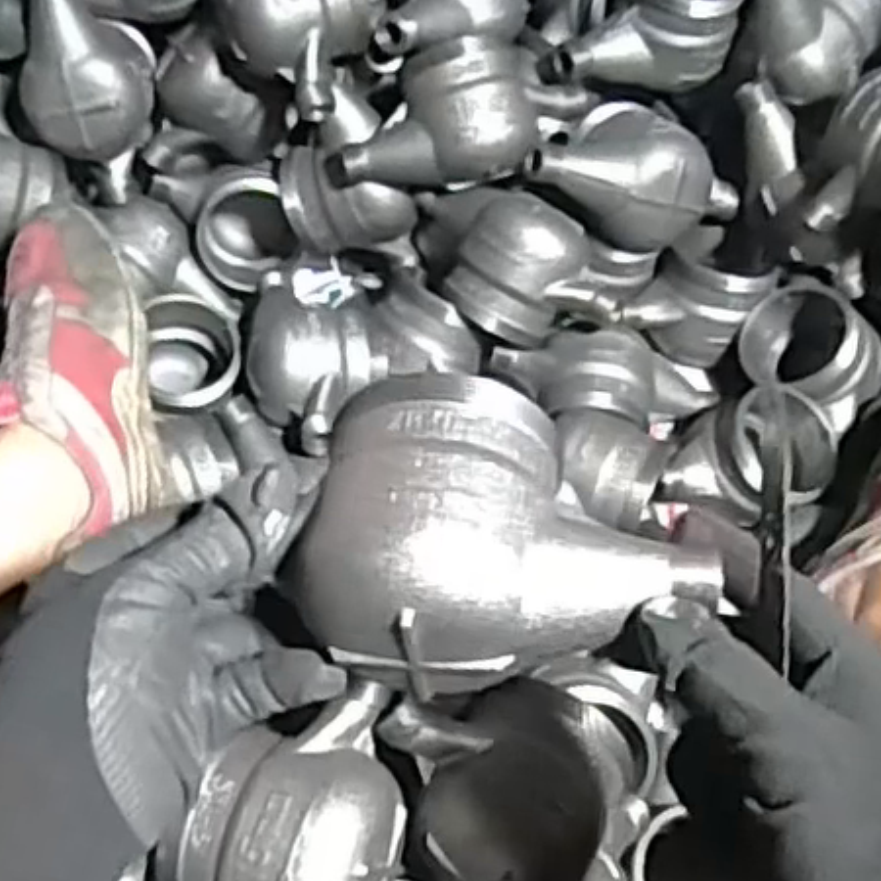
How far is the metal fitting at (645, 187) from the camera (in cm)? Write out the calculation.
Opposite edges: (599, 106), (732, 215)
True span ≈ 11.5 cm
Apparent span = √((732 - 599)² + (215 - 106)²) = 172 px
Focal length ≈ 1210 px
Depth = focal length · true span / apparent span = 1210 · 11.5 / 172 = 80.9 cm
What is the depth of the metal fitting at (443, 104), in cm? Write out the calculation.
Opposite edges: (332, 156), (528, 156)
True span ≈ 13.0 cm
Apparent span = 528 - 332 = 196 px
Depth = focal length · true span / apparent span = 1210 · 13.0 / 196 = 80.3 cm
